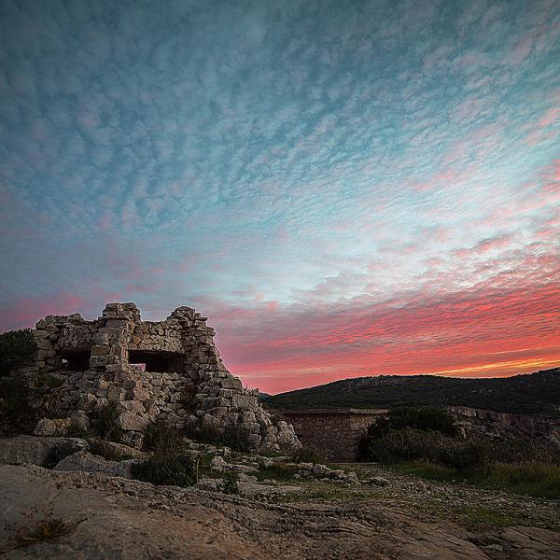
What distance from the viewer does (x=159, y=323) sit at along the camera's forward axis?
49.6 feet

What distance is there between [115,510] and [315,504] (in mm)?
2693

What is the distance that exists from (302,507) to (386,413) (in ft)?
49.9

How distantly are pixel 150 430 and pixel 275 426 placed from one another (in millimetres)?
4099

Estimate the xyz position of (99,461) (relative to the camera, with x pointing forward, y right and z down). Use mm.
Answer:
(7879, -3278, 3295)

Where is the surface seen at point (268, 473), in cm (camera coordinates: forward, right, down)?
(899, -24, 401)

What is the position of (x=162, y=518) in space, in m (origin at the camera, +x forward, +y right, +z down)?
(3.27, -0.88, 1.79)

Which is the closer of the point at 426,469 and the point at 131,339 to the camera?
the point at 426,469

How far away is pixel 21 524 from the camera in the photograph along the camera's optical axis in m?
2.94

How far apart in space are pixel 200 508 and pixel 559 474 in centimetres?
717

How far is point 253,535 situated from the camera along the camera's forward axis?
3383 millimetres

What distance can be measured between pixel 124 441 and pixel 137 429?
65 centimetres

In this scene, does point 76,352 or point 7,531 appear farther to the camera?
point 76,352

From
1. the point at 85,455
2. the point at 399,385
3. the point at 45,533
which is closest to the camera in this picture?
the point at 45,533

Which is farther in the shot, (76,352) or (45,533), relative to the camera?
(76,352)

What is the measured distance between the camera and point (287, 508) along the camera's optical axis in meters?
4.30

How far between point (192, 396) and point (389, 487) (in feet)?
26.5

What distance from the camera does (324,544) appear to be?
3.41 m

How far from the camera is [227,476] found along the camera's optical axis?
6.84 meters

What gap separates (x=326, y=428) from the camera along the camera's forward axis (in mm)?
17531

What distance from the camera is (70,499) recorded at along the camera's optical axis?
3363 millimetres

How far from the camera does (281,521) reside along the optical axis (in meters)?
3.84

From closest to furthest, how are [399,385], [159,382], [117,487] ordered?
[117,487], [159,382], [399,385]
